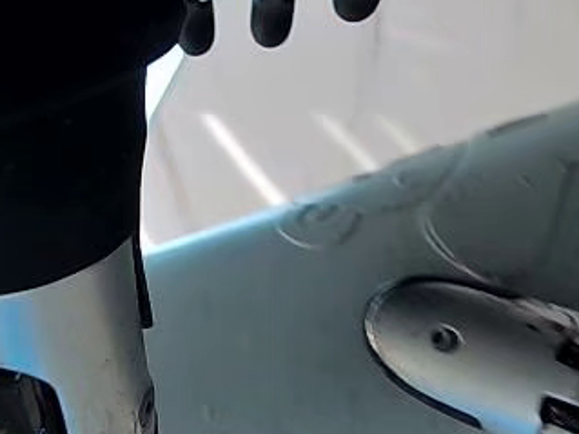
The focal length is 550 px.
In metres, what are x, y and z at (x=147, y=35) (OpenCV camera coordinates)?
(-0.015, -0.020, 0.057)

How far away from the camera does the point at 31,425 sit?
0.07 meters

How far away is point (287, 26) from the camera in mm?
177

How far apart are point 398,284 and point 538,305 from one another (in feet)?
0.07

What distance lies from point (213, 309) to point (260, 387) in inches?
0.75

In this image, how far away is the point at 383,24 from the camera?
2.632 ft

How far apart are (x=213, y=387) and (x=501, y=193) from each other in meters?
0.07

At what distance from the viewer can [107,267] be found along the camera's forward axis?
6.3cm

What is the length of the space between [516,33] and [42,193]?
0.76 metres

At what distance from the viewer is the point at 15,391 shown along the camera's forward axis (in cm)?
6.5

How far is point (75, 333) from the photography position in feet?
0.21

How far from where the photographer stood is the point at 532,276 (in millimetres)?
103

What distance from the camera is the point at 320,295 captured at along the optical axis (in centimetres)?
11.2

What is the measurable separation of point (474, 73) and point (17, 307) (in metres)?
0.77

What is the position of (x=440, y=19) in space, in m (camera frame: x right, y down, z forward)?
(0.202, -0.270, 0.759)

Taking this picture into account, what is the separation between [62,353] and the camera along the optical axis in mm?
64

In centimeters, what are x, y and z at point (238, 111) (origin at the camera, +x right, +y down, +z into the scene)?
(-8.6, -17.6, 90.3)

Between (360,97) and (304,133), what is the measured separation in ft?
0.36
